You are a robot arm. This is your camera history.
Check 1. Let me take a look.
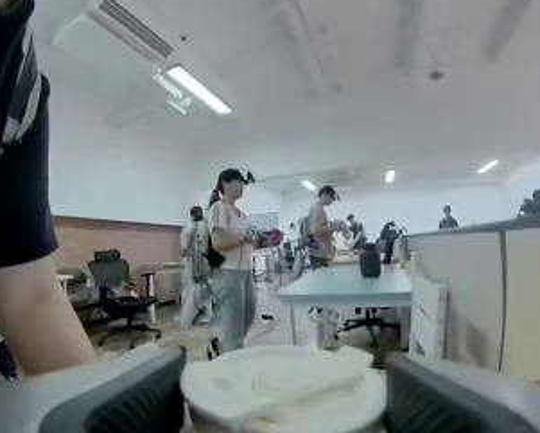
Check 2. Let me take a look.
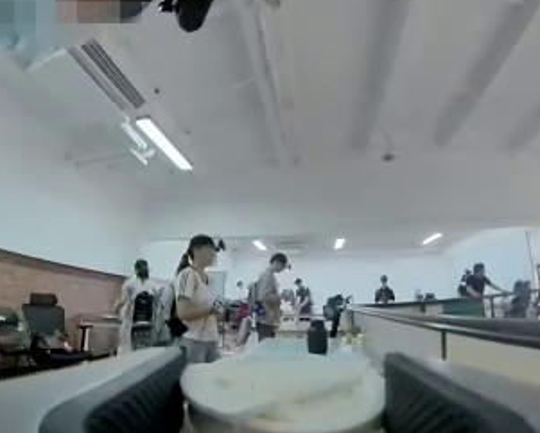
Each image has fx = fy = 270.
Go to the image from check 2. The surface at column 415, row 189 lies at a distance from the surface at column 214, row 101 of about 3.25 meters.
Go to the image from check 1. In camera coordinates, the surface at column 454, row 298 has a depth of 0.90 meters.
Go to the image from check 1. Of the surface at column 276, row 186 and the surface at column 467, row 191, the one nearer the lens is the surface at column 467, row 191.
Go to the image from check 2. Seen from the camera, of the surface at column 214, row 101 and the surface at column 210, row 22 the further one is the surface at column 214, row 101.
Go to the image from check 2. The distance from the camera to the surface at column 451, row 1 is 1.85 meters.
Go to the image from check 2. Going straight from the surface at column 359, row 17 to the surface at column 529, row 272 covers 5.42 meters.
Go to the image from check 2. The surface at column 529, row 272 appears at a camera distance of 3.92 meters.
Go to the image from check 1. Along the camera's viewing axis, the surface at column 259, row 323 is 3.30 meters out.
